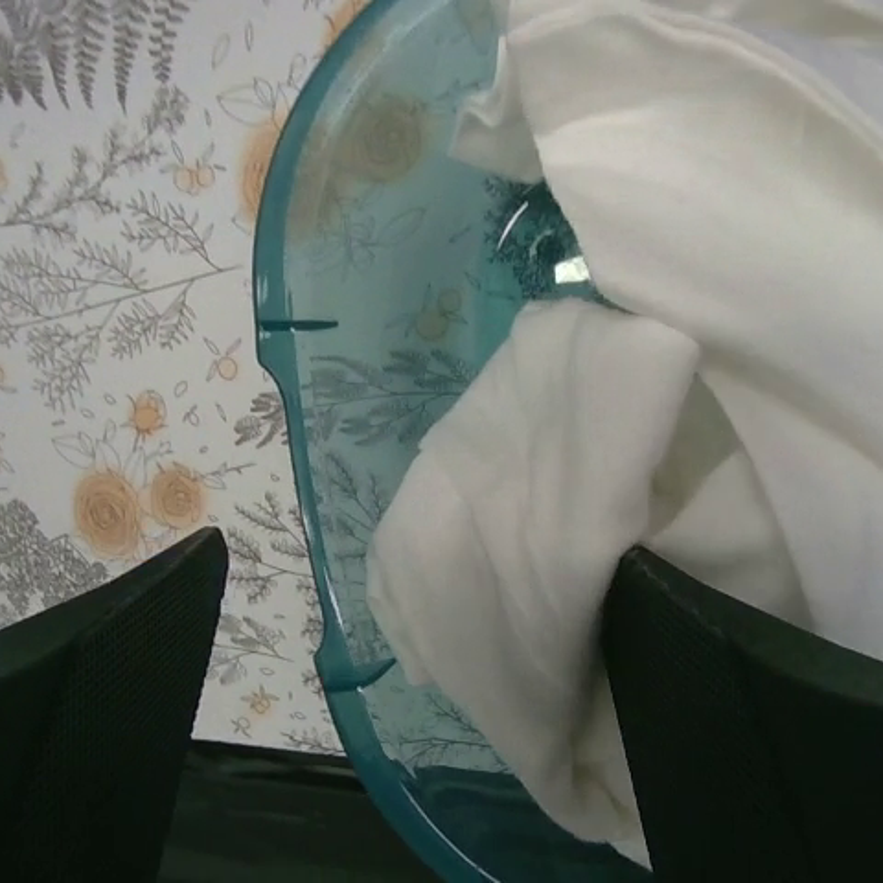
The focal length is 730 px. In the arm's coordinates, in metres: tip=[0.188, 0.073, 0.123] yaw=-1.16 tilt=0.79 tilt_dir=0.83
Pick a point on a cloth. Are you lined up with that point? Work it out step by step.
Cloth: at (773, 179)
Where the gripper would land, going straight down: (406, 542)
Offset right in the image ≈ 0.063 m
Offset up in the image ≈ 0.067 m
Image right, in the arm's axes = (cos(yaw), sin(yaw)) = (cos(-1.16), sin(-1.16)) = (0.399, -0.917)
Image up, in the arm's axes = (-sin(yaw), cos(yaw)) = (0.917, 0.399)
Move = offset right × image right + offset up × image up = 0.063 × (0.399, -0.917) + 0.067 × (0.917, 0.399) = (0.087, -0.031) m
Target = tip + move = (0.188, 0.073) + (0.087, -0.031) = (0.275, 0.042) m
Length of the move = √(0.087² + (-0.031)²) = 0.092 m
Lined up (within 0.02 m)? 0.092 ≥ 0.02, so no
